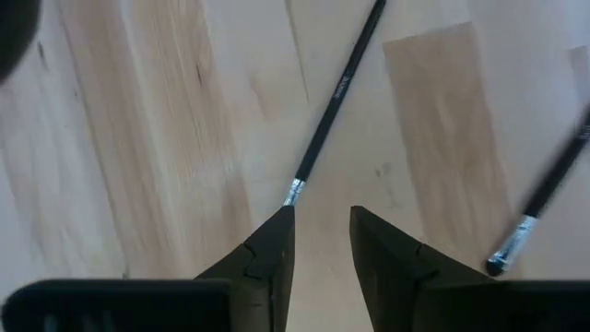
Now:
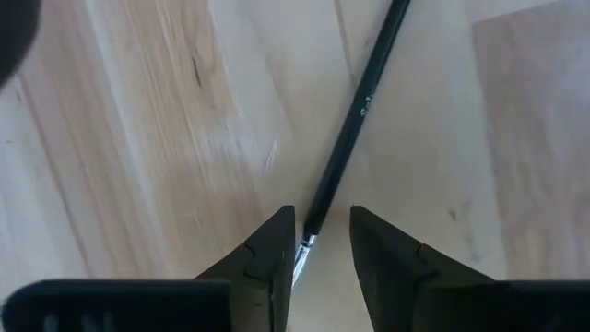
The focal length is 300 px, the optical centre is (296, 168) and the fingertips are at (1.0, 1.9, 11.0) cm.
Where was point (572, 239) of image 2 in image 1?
[463, 187]
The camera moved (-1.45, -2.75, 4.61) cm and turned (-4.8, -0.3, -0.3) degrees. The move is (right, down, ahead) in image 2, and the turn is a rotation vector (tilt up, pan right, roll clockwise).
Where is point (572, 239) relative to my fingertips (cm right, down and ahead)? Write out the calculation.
In image 1: (463, 187)
Lens distortion: small
Without the rotation = (463, 187) rotated by (4.8, 0.3, 0.3) degrees = (465, 163)
Parallax in x = 465 - 572 = -107 px
Pixels from centre = 465 - 296 = 169 px
Depth = (focal length * move right - pixels from centre * move ahead) / parallax = (300 * (-1.45) - 169 * 4.61) / (-107) = (-435 - 779.09) / (-107) = -1214.09 / (-107) = 11.3 cm
Right of the camera = (x - centre x) * depth / focal length = (572 - 296) * 11.3 / 300 = 10.4 cm
Down from the camera = (y - centre y) * depth / focal length = (239 - 168) * 11.3 / 300 = 2.7 cm
Offset = (right, down, depth) - fingertips = (10.4, 2.7, 11.3) - (1.0, 1.9, 11.0) = (9.4, 0.8, 0.3) cm
Would closing now pinch that exact spot? no
